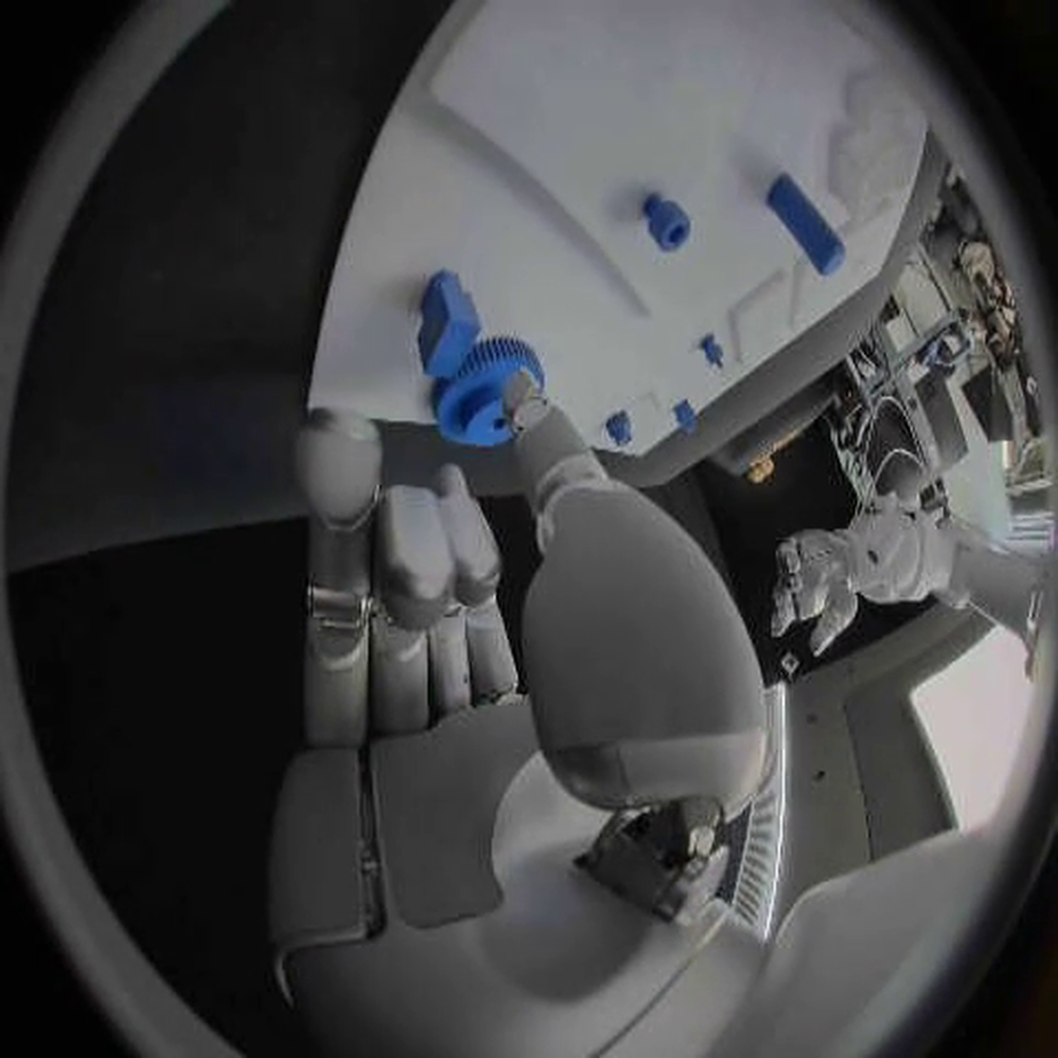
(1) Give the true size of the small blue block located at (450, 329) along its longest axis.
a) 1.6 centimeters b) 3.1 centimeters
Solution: b
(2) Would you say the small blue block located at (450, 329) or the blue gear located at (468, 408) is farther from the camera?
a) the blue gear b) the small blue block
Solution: a
